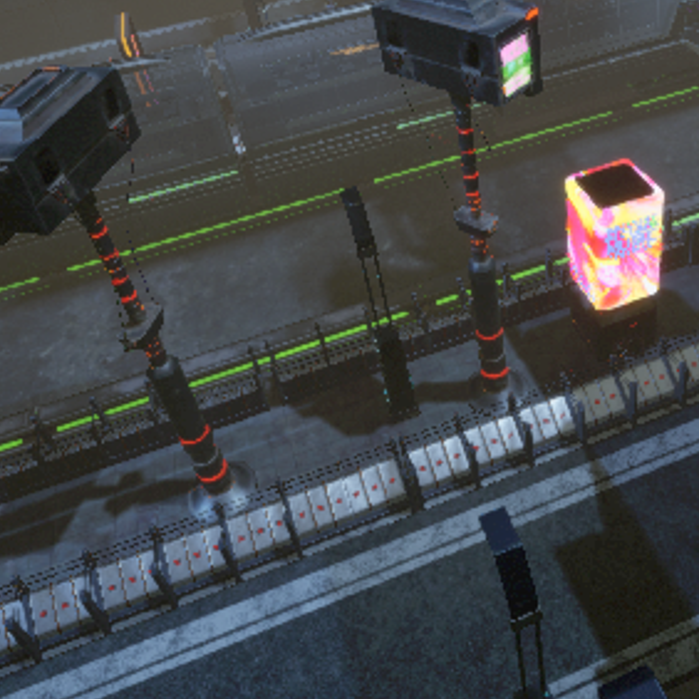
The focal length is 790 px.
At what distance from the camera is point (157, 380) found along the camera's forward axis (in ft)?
50.4

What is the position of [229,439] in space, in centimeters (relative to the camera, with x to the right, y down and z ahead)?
(-254, 183, 1917)

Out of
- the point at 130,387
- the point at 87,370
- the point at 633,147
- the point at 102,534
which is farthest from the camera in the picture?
the point at 633,147

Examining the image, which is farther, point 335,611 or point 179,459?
point 179,459

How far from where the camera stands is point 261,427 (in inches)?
756

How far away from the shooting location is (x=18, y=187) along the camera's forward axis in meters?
11.1

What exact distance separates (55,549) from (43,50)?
90.5 feet

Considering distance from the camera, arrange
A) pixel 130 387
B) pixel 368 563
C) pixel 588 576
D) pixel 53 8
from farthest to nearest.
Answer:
pixel 53 8 → pixel 130 387 → pixel 368 563 → pixel 588 576

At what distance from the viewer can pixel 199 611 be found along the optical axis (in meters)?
16.5

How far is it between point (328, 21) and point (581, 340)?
1200 cm

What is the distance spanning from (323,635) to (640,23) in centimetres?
2267

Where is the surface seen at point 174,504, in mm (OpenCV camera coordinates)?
(-3474, 3014, 18320)

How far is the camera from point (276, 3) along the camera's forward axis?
3757 centimetres

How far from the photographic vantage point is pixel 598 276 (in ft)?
59.9

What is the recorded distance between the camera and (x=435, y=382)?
1898cm

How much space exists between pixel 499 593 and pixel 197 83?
2490 cm

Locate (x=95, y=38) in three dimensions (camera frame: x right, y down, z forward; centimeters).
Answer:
(-1186, -1484, 3755)

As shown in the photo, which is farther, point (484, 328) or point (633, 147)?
point (633, 147)

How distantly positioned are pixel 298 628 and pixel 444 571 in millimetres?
2780

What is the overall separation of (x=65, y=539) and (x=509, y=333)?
1049 centimetres

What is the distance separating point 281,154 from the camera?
24.1 metres

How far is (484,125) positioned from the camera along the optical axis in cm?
2508

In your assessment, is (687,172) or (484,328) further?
(687,172)
